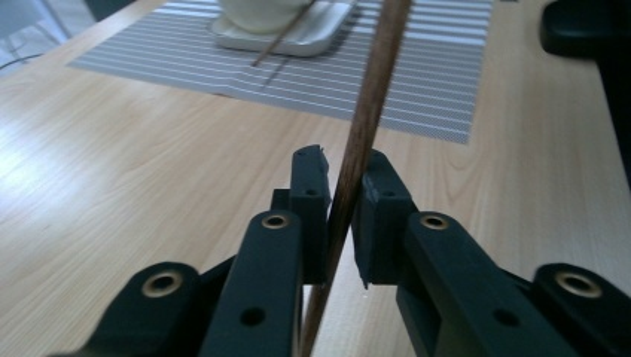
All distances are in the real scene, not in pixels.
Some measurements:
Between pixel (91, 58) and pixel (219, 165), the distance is 0.268 meters.
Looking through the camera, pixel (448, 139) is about 0.240 meters away.
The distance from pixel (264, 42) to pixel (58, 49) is 0.276 meters.
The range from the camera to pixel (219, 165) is 0.242 meters.
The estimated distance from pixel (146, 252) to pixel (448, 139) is 0.222 meters.
